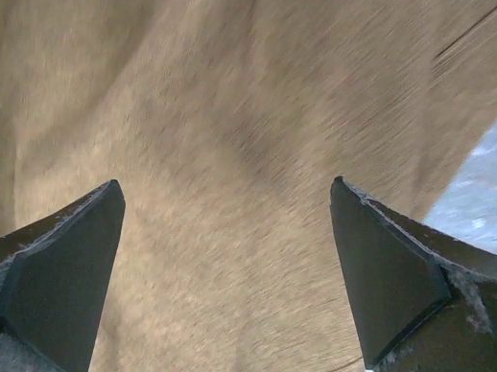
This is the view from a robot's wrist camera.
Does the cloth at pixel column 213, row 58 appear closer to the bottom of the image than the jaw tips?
no
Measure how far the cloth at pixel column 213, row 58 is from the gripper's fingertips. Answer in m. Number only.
0.076
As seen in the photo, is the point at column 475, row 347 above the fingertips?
no
